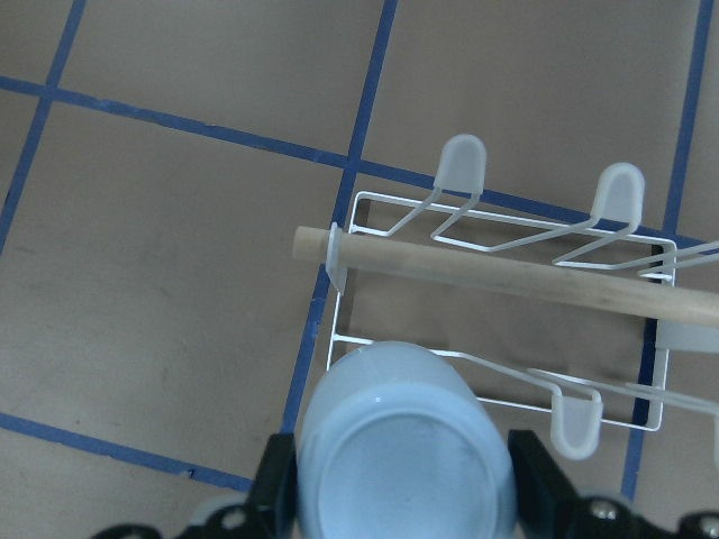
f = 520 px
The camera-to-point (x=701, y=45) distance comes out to 394 millimetres.
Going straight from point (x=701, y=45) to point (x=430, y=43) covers 206 millimetres.
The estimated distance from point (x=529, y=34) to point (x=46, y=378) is 435 millimetres.
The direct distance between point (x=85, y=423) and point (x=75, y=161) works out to 191 millimetres.
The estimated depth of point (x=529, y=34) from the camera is 396 millimetres.
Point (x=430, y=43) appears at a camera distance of 395 millimetres.
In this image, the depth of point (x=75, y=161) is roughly 387 millimetres.
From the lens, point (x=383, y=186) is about 383 millimetres away.
